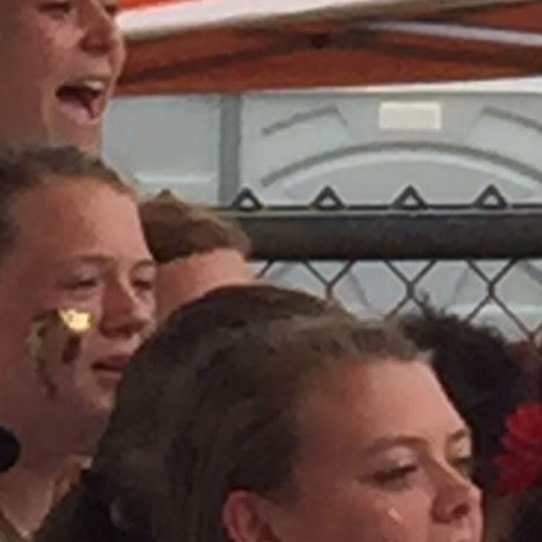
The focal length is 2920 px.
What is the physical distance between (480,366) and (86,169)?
0.52 m

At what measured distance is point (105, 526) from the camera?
2717 mm

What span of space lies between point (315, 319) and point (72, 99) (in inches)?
38.9

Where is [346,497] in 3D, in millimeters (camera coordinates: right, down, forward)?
(67, 203, 2619)

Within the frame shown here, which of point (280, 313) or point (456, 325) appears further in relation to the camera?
point (456, 325)

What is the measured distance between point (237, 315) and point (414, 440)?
252 mm

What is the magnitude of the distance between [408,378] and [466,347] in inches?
29.0

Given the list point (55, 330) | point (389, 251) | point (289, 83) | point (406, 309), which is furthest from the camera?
point (289, 83)

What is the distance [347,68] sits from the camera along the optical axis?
20.3ft

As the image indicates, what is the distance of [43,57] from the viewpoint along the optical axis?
3.64m

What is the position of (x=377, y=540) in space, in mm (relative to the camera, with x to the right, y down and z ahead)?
(95, 240, 2601)

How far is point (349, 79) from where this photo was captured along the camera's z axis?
247 inches

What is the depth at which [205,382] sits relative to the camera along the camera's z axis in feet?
8.74

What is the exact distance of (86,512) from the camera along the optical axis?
2.73m

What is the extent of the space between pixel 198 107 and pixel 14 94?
6.59 meters

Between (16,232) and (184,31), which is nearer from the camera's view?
(16,232)

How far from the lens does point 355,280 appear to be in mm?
7514

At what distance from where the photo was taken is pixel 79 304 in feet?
10.4

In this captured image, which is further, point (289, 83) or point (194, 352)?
point (289, 83)

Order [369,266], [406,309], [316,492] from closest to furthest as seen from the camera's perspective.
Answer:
[316,492]
[406,309]
[369,266]

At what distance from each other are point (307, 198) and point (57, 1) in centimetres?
665

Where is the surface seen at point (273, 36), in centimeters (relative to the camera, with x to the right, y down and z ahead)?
(1, -46, 578)

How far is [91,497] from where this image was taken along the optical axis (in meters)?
2.73
